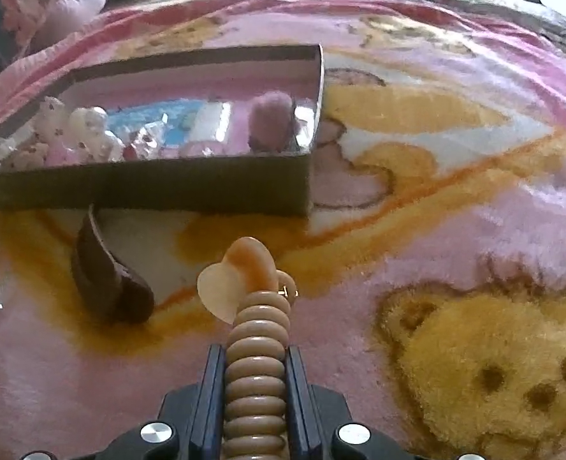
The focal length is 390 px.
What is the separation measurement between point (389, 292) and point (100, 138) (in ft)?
0.78

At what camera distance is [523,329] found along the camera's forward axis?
0.522 ft

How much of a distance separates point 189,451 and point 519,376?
145mm

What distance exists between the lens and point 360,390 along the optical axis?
143 mm

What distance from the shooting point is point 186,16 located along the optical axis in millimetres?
665

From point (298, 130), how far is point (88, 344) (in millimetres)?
199

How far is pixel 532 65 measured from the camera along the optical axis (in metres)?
0.45

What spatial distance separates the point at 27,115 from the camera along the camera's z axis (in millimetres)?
341

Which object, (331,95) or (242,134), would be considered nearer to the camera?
(242,134)

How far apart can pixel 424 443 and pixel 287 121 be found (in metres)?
0.21

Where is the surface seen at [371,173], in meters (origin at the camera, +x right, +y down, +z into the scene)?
(0.060, -0.039, 0.262)

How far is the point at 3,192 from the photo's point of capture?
0.24 m

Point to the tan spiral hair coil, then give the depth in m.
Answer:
(257, 385), 0.095 m

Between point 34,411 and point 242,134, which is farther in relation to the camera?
point 242,134

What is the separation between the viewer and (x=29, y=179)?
0.755ft

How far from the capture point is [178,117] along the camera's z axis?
0.33 metres

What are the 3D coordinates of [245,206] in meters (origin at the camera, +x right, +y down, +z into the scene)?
(-0.022, -0.014, 0.231)

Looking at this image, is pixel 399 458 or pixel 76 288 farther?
pixel 76 288
